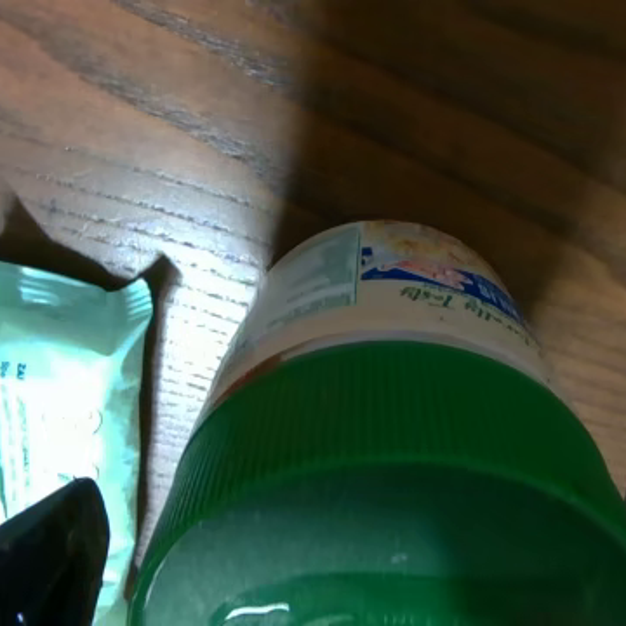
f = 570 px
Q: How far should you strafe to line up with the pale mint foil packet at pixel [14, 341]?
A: The horizontal offset in the image from the tool tip to the pale mint foil packet at pixel [14, 341] is 3.0 in to the left.
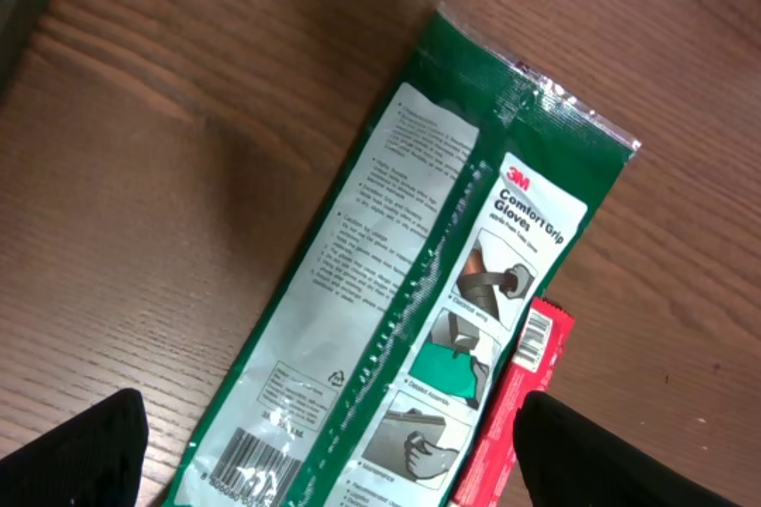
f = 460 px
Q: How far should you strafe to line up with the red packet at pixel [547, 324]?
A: The horizontal offset in the image from the tool tip to the red packet at pixel [547, 324] is 4.9 in to the right.
